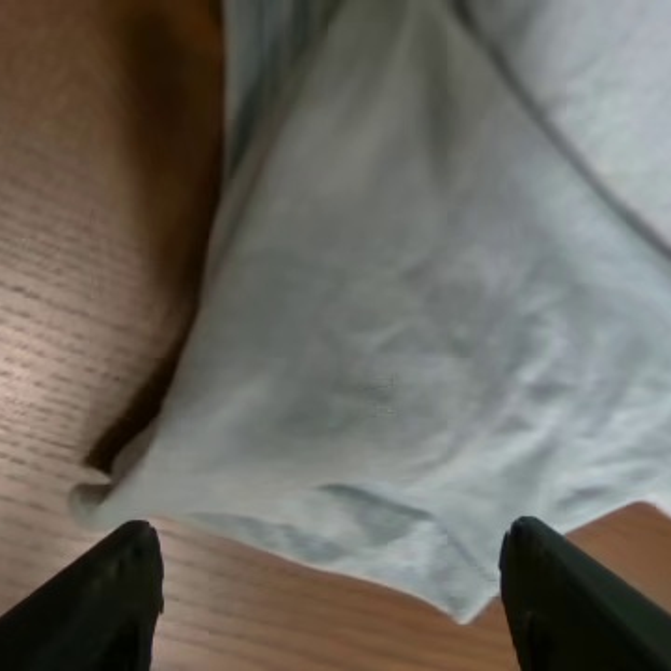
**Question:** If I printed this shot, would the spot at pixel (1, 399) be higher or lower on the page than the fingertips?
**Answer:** Higher.

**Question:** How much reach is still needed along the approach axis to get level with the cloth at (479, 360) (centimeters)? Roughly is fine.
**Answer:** Approx. 10 cm.

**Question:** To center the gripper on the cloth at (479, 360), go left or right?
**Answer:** Right.

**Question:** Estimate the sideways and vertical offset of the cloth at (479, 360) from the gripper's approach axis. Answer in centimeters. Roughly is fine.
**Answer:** Right: 5 cm, then down: 2 cm.

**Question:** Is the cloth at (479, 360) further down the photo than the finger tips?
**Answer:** No.

